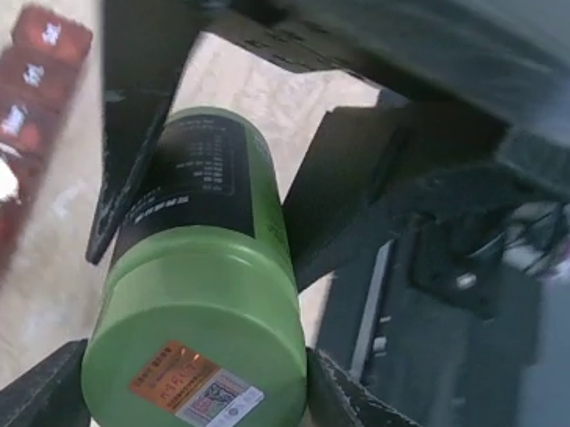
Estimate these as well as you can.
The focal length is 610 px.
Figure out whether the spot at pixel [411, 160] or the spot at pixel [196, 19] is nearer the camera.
the spot at pixel [196, 19]
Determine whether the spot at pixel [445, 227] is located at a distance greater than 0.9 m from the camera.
no
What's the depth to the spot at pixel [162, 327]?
0.119 m
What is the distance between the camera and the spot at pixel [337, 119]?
0.196 m
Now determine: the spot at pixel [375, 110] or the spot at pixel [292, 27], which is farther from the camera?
the spot at pixel [375, 110]
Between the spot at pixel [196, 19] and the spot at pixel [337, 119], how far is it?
0.097 m
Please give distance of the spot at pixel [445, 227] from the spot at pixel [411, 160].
0.291 m
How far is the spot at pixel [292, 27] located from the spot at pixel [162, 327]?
0.071 m
